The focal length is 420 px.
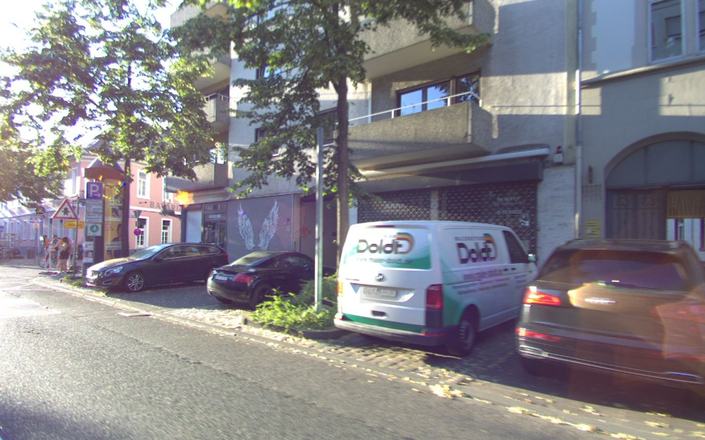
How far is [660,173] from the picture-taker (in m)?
9.88

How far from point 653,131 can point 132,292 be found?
14028 mm

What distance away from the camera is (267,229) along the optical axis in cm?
1770

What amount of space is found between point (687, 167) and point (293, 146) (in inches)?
344

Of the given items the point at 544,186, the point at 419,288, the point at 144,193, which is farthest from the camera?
the point at 144,193

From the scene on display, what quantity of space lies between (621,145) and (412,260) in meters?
7.30

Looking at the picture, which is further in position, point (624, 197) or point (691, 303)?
point (624, 197)

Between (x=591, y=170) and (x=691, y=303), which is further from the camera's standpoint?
(x=591, y=170)

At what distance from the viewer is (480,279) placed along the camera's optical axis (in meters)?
6.19

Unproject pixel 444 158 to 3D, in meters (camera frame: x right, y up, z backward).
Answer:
(2.76, 1.78, -12.81)

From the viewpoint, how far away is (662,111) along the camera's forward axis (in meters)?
9.66

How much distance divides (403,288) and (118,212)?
15590mm

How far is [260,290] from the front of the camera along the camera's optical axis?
9.39 meters

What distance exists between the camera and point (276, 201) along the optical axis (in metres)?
17.5

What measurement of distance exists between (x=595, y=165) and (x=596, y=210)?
105 cm

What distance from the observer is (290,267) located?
10.2 metres

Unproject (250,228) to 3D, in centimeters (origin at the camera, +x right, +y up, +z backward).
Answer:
(-454, -37, -1844)

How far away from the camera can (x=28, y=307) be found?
9.37m

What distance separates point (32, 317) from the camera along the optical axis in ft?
26.8

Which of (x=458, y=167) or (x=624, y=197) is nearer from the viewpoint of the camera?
(x=624, y=197)

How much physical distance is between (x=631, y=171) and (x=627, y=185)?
308mm

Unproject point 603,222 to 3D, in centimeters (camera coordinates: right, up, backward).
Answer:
(591, -7, -1021)

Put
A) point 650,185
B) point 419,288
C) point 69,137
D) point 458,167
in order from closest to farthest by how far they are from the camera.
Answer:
point 419,288 < point 650,185 < point 458,167 < point 69,137
